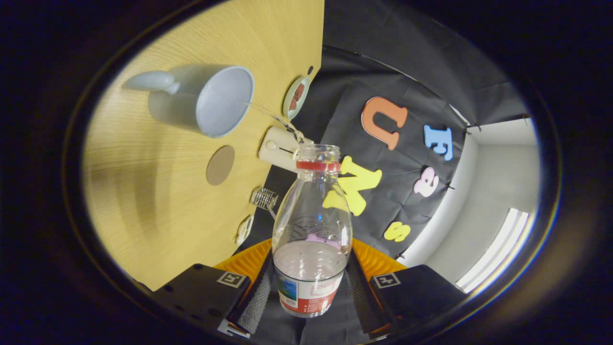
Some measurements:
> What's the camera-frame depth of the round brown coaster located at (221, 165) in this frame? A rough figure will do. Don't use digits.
three hundred twenty-four millimetres
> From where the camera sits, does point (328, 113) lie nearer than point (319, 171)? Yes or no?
no
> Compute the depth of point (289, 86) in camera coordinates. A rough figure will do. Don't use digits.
four hundred seventy millimetres
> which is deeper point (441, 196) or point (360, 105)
point (441, 196)
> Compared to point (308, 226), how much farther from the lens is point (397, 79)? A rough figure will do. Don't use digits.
six hundred nine millimetres
